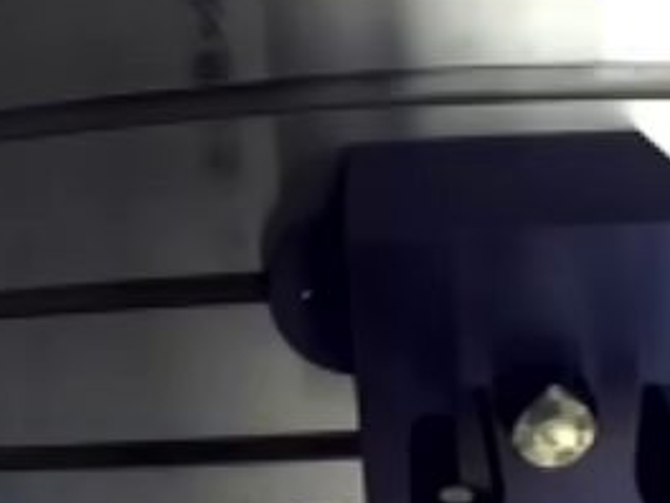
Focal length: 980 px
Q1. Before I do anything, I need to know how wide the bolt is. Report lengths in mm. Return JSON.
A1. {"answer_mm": 16}

